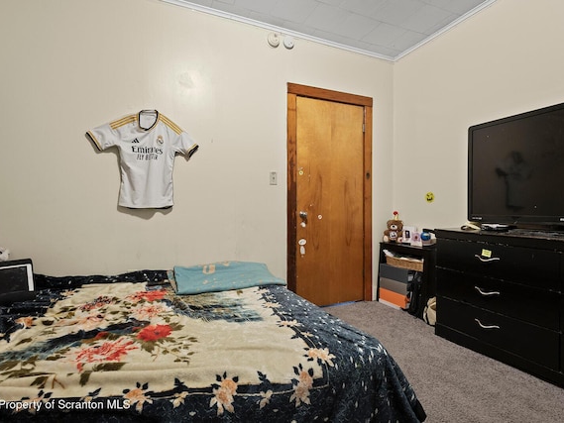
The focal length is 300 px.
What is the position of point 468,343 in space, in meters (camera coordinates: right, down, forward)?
(1.29, 0.91, 2.10)

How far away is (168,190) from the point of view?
226cm

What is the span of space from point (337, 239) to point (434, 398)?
161cm

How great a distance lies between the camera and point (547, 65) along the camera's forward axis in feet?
6.84

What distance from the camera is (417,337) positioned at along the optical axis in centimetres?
229

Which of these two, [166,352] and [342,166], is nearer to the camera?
[166,352]

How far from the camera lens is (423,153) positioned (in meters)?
2.97

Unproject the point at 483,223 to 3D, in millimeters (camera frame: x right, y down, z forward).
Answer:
(1502, 89, 2270)

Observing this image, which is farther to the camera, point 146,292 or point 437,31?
point 437,31

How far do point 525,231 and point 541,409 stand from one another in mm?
1050

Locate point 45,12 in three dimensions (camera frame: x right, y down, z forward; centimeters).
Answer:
(-158, -133, 196)

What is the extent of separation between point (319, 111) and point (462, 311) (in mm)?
2051

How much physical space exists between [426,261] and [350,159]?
1194 mm

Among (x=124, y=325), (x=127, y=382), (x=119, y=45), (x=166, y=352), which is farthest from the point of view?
(x=119, y=45)

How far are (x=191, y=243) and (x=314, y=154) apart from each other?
4.62ft

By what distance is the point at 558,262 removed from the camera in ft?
5.42

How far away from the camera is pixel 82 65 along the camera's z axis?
6.71ft

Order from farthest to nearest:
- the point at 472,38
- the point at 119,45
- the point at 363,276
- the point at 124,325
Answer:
the point at 363,276 > the point at 472,38 > the point at 119,45 > the point at 124,325

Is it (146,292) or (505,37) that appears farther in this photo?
(505,37)

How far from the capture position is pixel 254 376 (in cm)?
93

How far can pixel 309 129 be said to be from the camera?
2.86 meters

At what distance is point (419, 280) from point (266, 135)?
1.88 meters

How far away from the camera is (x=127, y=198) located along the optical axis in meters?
2.14
